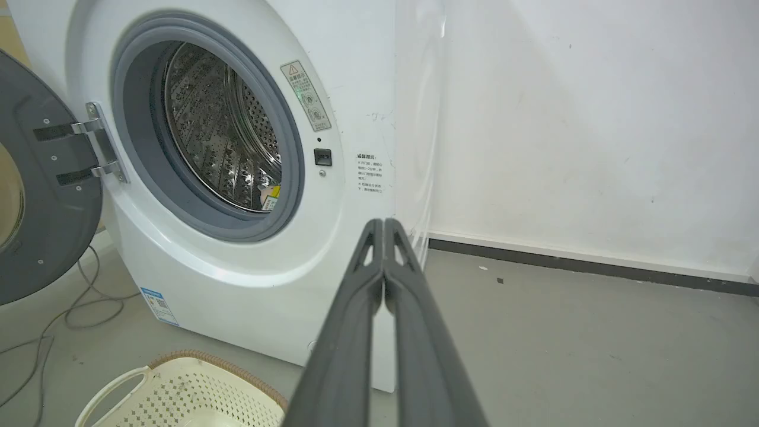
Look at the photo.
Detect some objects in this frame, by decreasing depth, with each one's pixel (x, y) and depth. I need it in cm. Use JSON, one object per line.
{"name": "white washing machine", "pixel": [236, 156], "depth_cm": 65.8}
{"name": "white plastic laundry basket", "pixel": [194, 388], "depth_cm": 52.5}

